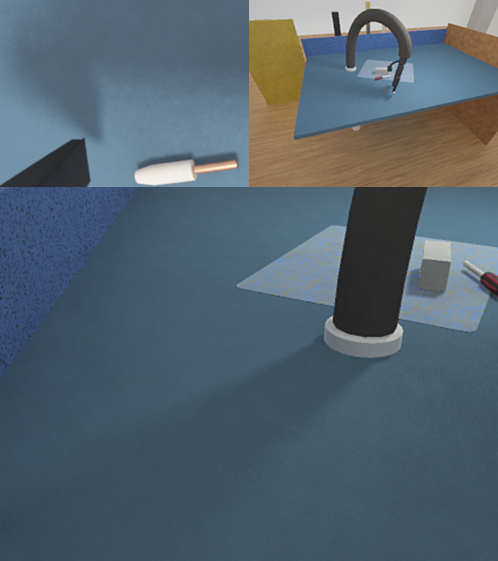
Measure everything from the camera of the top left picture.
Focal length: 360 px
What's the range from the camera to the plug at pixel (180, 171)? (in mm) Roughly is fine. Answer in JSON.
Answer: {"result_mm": 137}
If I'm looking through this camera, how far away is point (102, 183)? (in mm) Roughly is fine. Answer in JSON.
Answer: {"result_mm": 160}
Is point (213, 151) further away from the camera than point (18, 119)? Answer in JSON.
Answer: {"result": false}
